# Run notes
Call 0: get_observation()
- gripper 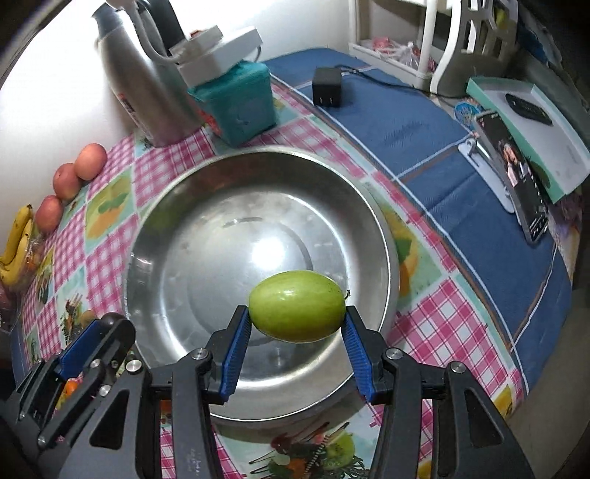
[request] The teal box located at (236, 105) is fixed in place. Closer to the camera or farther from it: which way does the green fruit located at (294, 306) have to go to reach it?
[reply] farther
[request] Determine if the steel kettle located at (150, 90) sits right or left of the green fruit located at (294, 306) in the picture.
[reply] left
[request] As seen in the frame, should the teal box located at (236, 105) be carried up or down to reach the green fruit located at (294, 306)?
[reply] down
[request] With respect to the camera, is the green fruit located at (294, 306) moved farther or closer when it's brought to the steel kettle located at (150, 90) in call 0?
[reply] farther
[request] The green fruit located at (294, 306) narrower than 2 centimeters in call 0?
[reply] no
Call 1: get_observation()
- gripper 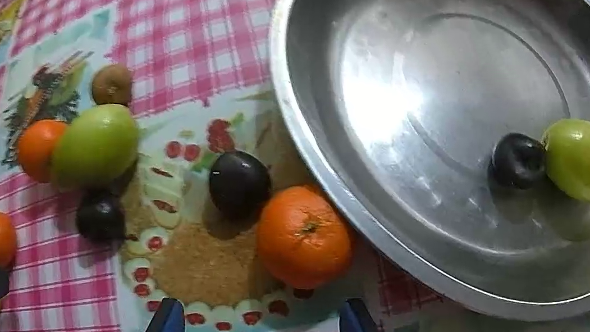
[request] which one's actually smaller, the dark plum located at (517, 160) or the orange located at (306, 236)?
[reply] the dark plum
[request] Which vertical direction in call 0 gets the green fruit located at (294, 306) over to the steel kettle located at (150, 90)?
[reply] up
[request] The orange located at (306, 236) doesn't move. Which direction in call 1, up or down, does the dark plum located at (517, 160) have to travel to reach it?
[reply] down
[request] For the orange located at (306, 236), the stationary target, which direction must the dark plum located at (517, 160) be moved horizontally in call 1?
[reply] left
